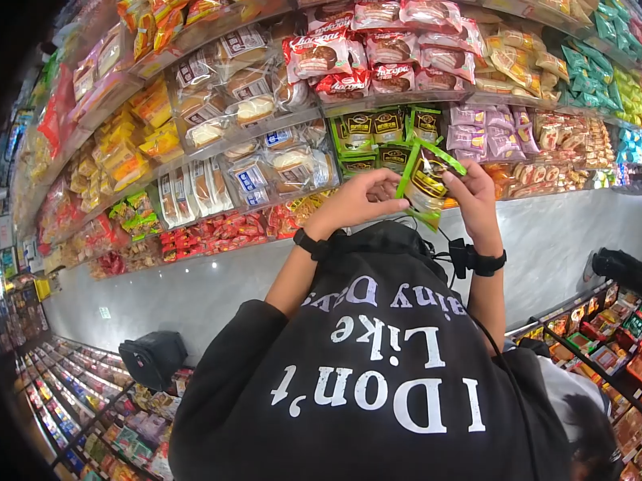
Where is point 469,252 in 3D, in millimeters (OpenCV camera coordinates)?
(246, 19, 358)

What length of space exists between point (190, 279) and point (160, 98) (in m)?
1.647

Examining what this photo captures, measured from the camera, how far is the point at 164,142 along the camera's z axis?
1.475ft

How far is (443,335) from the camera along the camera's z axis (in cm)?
22.7

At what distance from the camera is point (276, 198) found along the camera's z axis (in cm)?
69.2

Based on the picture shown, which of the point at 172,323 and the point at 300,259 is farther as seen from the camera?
the point at 172,323

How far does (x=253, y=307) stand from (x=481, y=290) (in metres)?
0.381

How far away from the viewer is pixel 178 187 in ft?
2.234

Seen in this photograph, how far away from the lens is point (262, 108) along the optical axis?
40.1 cm

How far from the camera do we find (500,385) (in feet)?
0.525

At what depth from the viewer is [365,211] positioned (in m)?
0.365

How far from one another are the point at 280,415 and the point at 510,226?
5.535 ft

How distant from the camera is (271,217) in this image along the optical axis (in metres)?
0.876

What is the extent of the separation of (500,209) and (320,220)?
5.061 ft

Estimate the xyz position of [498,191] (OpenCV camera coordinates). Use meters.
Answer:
(0.624, -0.182, 0.703)

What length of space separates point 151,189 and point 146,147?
0.262 meters

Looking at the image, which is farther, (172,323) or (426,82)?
(172,323)

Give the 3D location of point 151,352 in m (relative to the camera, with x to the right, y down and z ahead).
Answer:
(-1.408, 0.870, 1.501)

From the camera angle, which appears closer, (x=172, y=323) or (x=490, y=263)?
(x=490, y=263)

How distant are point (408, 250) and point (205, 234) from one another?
0.723 m

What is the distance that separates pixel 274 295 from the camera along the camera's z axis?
0.400 metres
